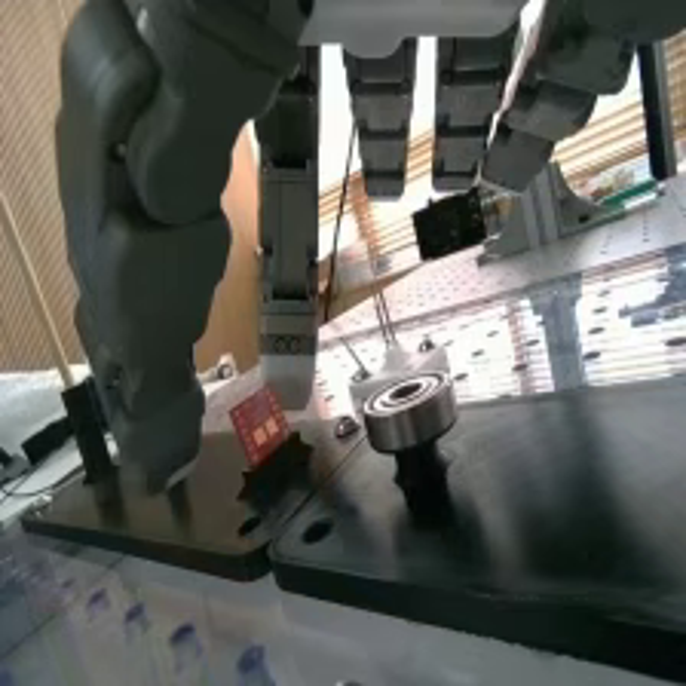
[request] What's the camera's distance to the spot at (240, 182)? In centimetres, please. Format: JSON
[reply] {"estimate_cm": 348.2}
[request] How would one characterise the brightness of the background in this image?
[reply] Parts of the background are very bright and appear overexposed.
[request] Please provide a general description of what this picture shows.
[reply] The picture shows the dark, jointed fingers of a robotic hand reaching over black platforms on which small components are mounted.
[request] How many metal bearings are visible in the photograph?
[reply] One bearing
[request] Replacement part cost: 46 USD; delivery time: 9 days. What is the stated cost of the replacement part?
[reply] The stated cost of the replacement part is 46 USD.
